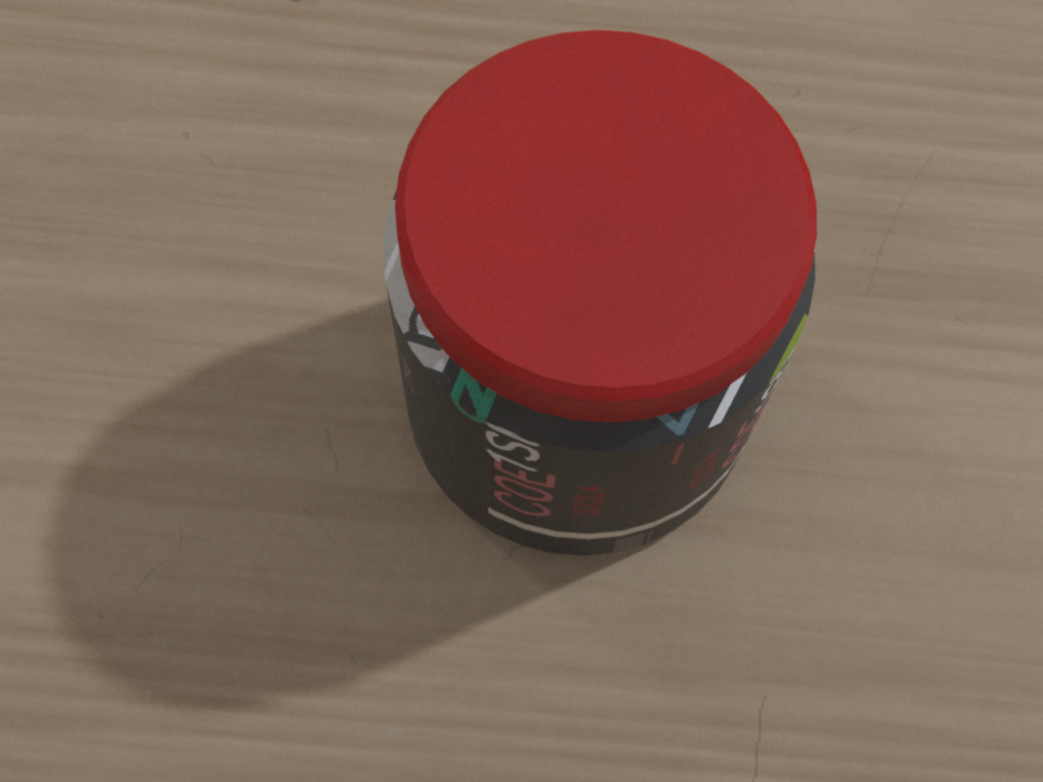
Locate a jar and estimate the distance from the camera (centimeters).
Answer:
[595, 284], 25.6 centimeters

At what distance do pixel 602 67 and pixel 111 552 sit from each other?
0.174 metres

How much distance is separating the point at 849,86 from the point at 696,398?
0.585ft

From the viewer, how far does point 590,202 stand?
0.262 metres

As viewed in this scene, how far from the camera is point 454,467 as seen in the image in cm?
31.2

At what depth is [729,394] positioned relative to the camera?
0.266m

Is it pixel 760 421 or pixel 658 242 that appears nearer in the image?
pixel 658 242

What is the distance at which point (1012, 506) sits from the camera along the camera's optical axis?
1.149ft

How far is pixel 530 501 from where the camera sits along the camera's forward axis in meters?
0.302

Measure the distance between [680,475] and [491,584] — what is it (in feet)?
0.234

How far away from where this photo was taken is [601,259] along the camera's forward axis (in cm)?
25.8

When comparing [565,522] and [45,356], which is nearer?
[565,522]

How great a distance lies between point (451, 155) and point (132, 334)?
0.137 meters

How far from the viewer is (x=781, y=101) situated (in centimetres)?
39.5

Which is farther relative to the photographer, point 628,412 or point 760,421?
point 760,421

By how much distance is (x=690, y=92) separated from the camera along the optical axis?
27.2 cm

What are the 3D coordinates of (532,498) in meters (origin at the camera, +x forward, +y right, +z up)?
(0.300, 0.002, -0.024)

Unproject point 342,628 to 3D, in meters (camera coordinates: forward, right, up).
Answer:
(0.335, -0.045, -0.059)
